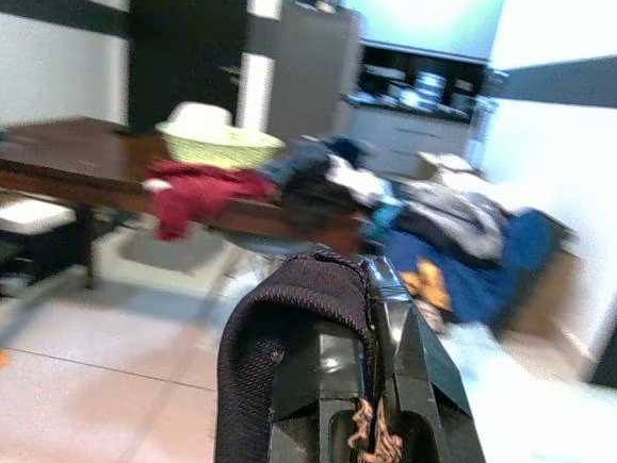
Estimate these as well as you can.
> Tell me the distance from the viewpoint to the black garment at (281,339). Tell me briefly. Answer "N/A" if you can't see it.
Its depth is about 83 millimetres.
